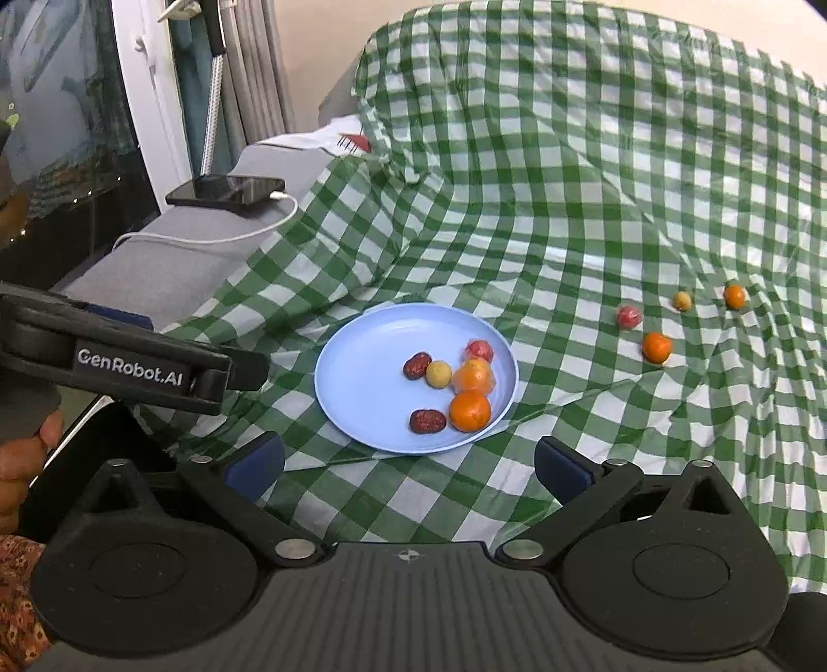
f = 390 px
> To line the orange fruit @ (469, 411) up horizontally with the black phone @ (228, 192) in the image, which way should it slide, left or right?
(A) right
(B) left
(B) left
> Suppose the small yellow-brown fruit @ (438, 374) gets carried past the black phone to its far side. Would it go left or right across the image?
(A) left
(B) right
(A) left
